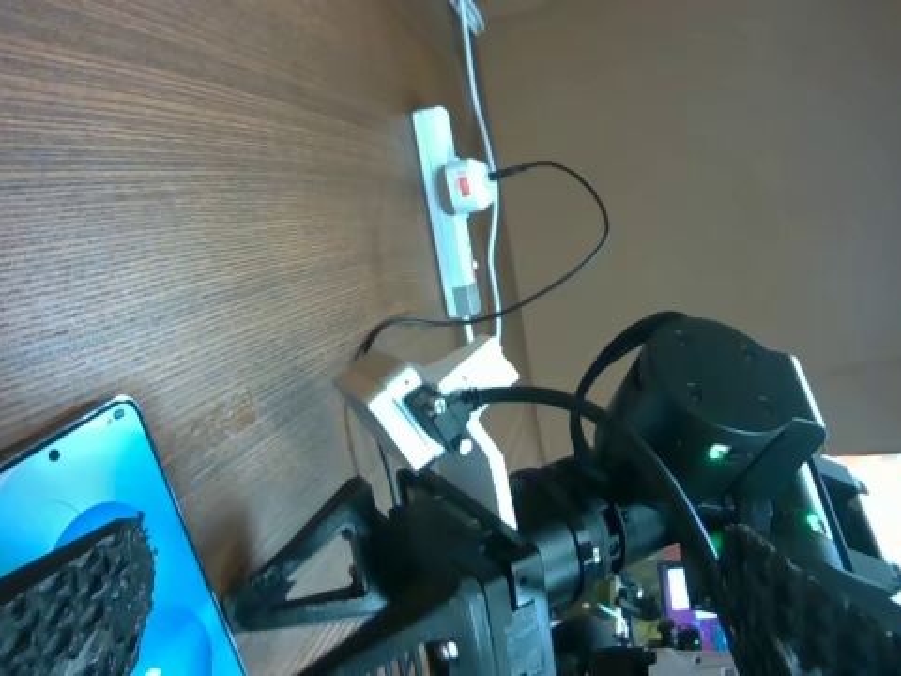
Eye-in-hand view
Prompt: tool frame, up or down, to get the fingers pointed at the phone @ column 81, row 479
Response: Down.

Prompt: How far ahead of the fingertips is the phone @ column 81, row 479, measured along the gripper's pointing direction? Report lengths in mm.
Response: About 76 millimeters.

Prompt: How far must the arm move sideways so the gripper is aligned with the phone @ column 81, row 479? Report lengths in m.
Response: 0.111 meters left.

